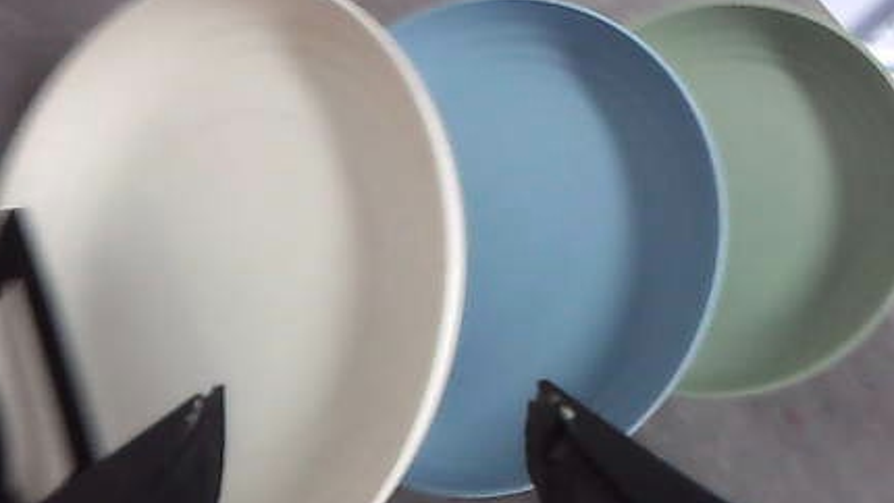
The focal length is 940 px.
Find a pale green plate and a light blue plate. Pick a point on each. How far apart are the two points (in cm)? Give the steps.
Pale green plate: pixel (805, 115), depth ~ 46.5 cm
Light blue plate: pixel (587, 171), depth ~ 37.7 cm
Offset across the image ~ 13.0 cm
Depth offset = 46.5 - 37.7 = 8.8 cm
Distance = sqrt(offset across the image**2 + depth offset**2) = sqrt(13.0**2 + 8.8**2) = 15.7 cm
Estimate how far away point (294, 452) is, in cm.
28.7
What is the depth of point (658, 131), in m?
0.355
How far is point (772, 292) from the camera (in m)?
0.458
